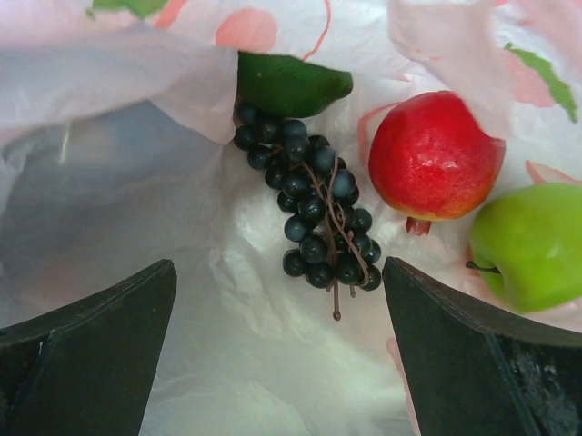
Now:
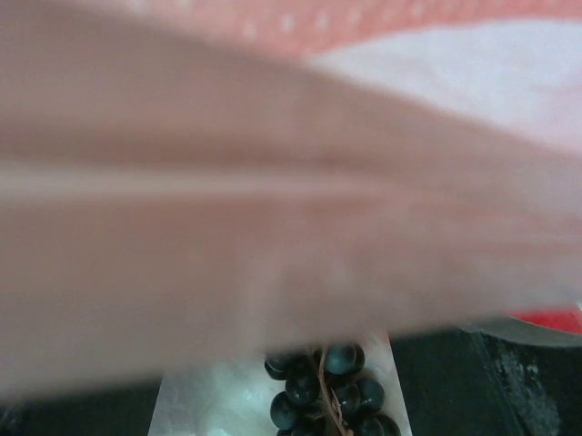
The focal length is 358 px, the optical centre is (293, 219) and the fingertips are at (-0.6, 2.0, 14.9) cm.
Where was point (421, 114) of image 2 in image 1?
out of view
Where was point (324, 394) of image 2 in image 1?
[330, 210]
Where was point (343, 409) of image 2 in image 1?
[345, 219]
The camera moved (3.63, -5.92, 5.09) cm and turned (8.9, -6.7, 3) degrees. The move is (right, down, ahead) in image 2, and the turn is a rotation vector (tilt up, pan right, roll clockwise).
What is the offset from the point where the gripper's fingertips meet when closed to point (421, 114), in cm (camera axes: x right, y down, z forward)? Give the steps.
Match in image 1: out of view, so can't triangulate
Depth ≈ 19.5 cm
Right of the camera = (x − centre x) × depth ÷ focal length = (421 − 293) × 19.5 ÷ 358 = 7.0 cm
Down from the camera = (y − centre y) × depth ÷ focal length = (114 − 219) × 19.5 ÷ 358 = -5.7 cm
From the fingertips = (right, down, depth) − fingertips = (7.0, -5.7, 19.5) − (-0.6, 2.0, 14.9) = (7.6, -7.7, 4.6) cm
If I closed now, would that point be between the fingertips? no
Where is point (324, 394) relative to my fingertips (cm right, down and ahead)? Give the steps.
Match in image 1: (330, 210)
Lens distortion: small
Corrected for the turn = (330, 210) rotated by (-8.9, 6.7, -3) degrees = (374, 263)
Parallax in y = 263 − 394 = -131 px
Pixels from centre = 263 − 219 = 44 px
Depth = (focal length × move down − pixels from centre × move ahead) ÷ parallax = (358 × (-5.92) − 44 × 5.09) ÷ (-131) = (-2119.36 − 223.96) ÷ (-131) = -2343.32 ÷ (-131) = 17.9 cm
Right of the camera = (x − centre x) × depth ÷ focal length = (324 − 293) × 17.9 ÷ 358 = 1.6 cm
Down from the camera = (y − centre y) × depth ÷ focal length = (394 − 219) × 17.9 ÷ 358 = 8.7 cm
From the fingertips = (right, down, depth) − fingertips = (1.6, 8.7, 17.9) − (-0.6, 2.0, 14.9) = (2.2, 6.7, 3.0) cm
If I closed now, would that point be between the fingertips? no
